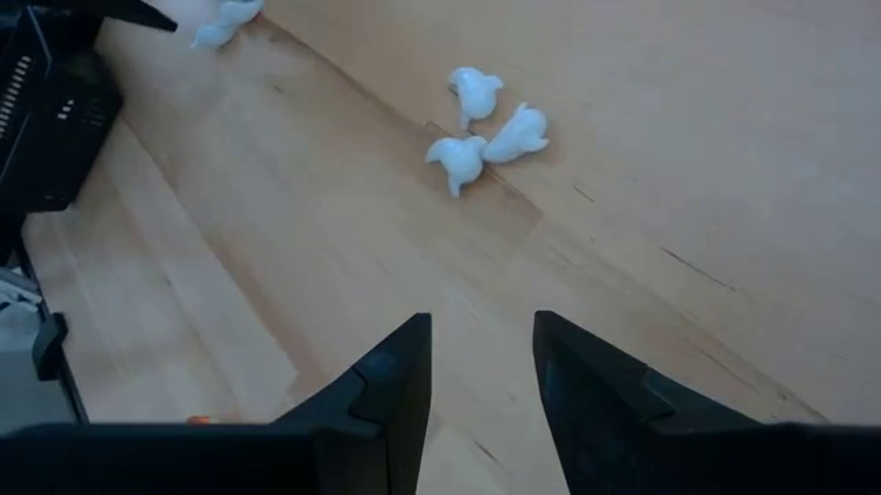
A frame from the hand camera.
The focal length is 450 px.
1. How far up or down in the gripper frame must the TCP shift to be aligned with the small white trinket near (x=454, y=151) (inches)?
1 inch up
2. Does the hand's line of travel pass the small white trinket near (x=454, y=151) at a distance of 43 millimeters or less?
Yes
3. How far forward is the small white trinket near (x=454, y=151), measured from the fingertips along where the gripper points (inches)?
4 inches
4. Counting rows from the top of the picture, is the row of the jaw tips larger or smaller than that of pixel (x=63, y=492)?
Smaller
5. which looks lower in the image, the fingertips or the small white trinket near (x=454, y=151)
The fingertips
